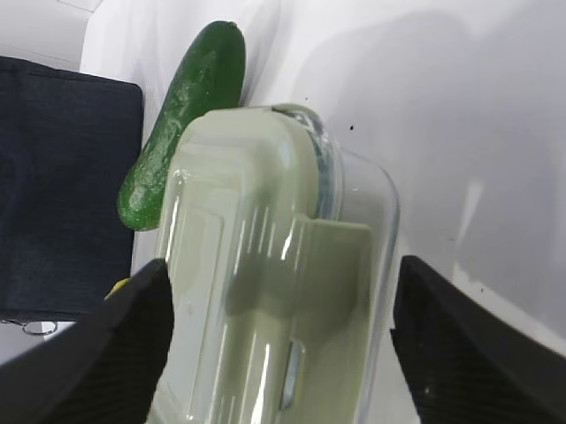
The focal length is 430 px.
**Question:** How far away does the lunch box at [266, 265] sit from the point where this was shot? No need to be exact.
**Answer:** about 5 inches

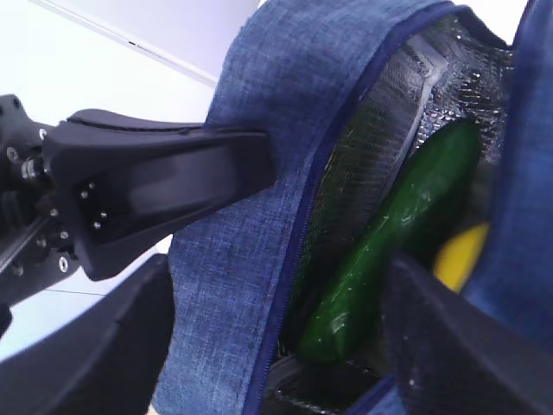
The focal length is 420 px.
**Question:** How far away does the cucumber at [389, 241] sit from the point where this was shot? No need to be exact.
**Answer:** about 8 inches

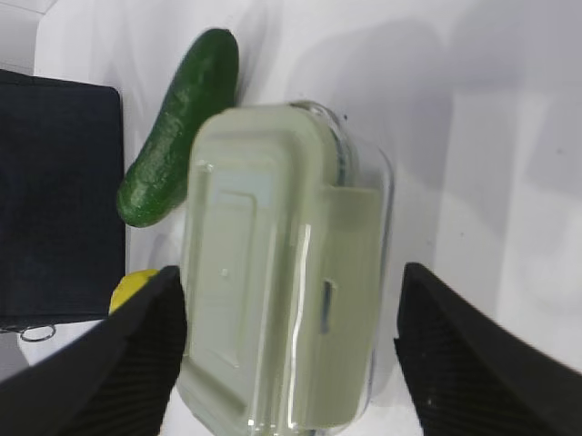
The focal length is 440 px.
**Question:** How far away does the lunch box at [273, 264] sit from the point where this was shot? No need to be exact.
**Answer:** about 7 inches

